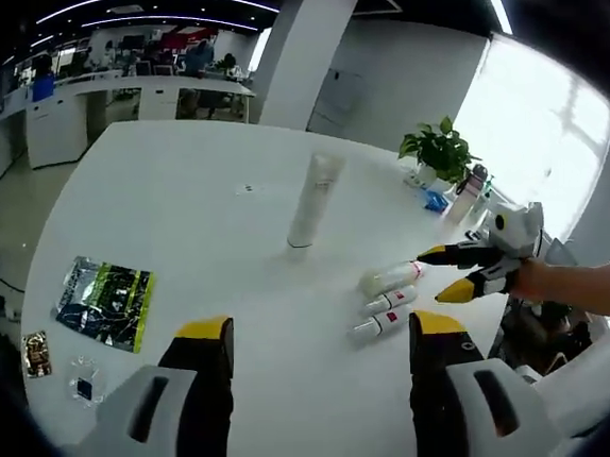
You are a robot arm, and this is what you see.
Ignore everything else; how wide is the standing tube seen at column 314, row 200? In m, please.
0.04
Estimate how far from the lens the standing tube seen at column 314, row 200 is. In m, please.
0.31
what depth is the pillar seen at column 295, row 53 at
In m, please.
2.12
